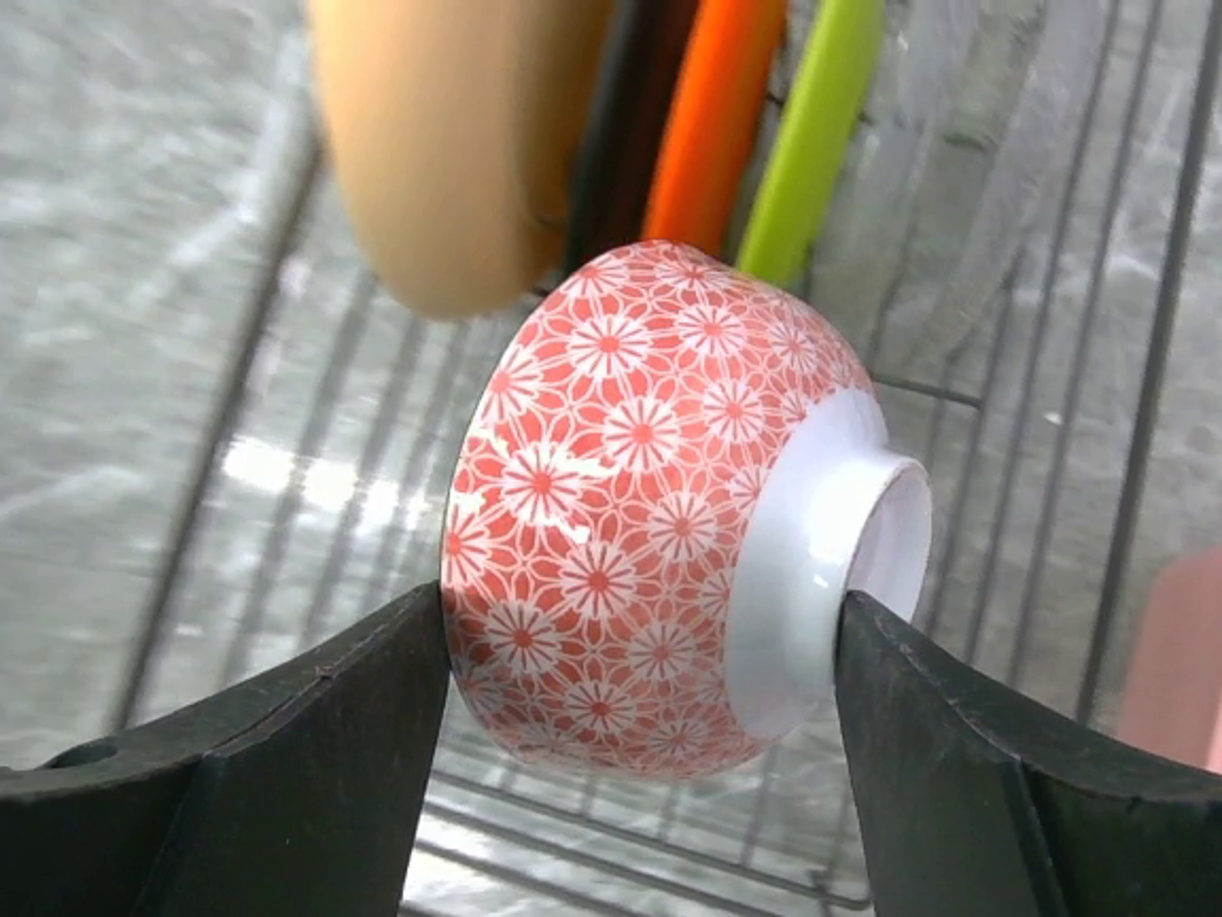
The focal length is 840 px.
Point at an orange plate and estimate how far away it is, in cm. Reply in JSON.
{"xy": [722, 83], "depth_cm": 22.3}
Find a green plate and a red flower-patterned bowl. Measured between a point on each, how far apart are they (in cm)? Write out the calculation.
Green plate: at (834, 73), depth ≈ 21.6 cm
Red flower-patterned bowl: at (679, 487), depth ≈ 13.1 cm
Gap in the image plane ≈ 11.7 cm
Depth gap = 21.6 - 13.1 = 8.5 cm
Straight-line distance = √(gap in the image plane² + depth gap²) = √(11.7² + 8.5²) = 14.5 cm
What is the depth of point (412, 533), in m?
0.347
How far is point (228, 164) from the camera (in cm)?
38.3
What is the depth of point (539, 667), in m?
0.136
